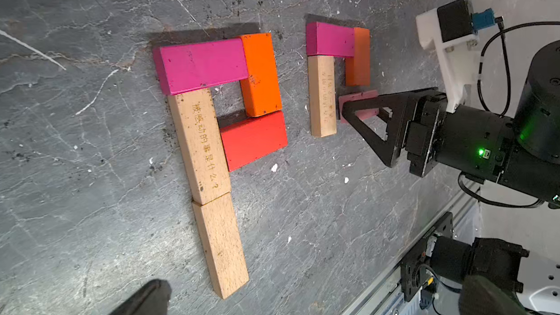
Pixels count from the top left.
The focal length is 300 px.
1. Give the depth of the magenta brick at (193, 67) relative to the camera. Answer in a sentence.
The magenta brick at (193, 67) sits about 7.8 in away.
2. Between the orange brick at (262, 97) and the magenta brick at (193, 67), how far is it? Tell me briefly.
Around 2.3 in.
3. How long is the magenta brick at (193, 67), measured along its longest visible side? Tell me briefly.
2.4 in or so.
